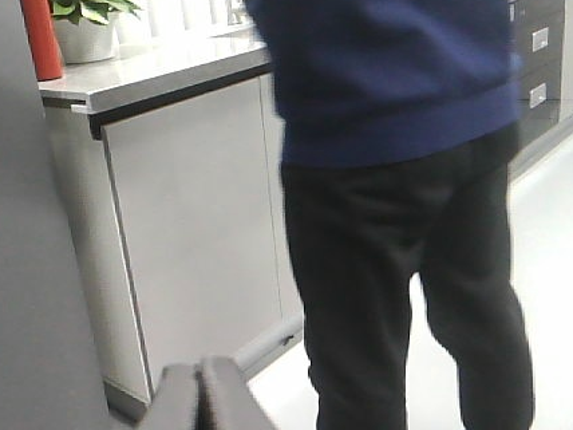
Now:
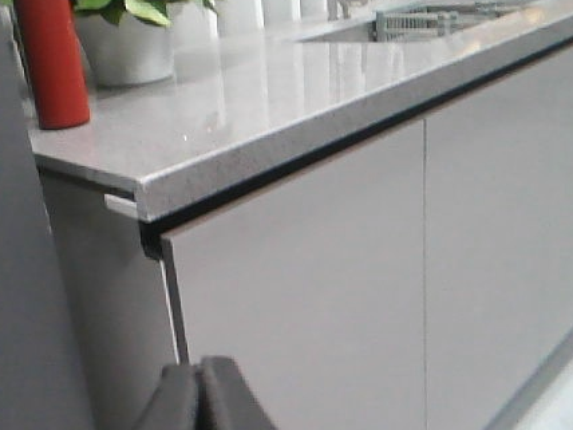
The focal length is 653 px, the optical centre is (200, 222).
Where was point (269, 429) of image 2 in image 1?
on the gripper
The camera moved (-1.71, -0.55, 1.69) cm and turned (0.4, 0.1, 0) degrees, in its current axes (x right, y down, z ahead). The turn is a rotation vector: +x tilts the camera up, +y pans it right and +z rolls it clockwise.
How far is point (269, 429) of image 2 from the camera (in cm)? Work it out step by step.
Match in image 1: it moves with the camera, so can't triangulate
Estimated depth ≈ 8.7 cm
